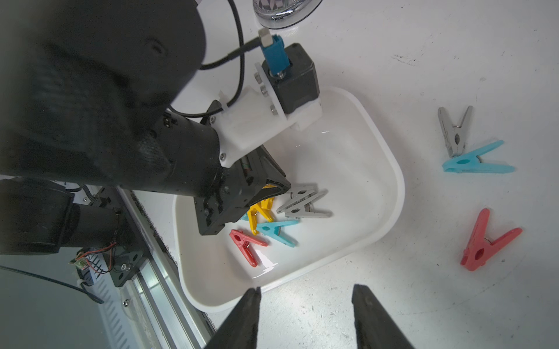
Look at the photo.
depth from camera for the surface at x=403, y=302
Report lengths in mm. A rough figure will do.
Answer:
189 mm
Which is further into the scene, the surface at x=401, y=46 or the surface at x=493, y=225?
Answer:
The surface at x=401, y=46
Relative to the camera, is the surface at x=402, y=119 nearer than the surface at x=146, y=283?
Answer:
Yep
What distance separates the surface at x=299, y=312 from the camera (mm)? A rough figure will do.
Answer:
217 mm
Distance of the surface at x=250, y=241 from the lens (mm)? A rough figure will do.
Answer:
250 mm
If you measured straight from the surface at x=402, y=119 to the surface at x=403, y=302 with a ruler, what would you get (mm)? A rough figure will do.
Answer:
187 mm
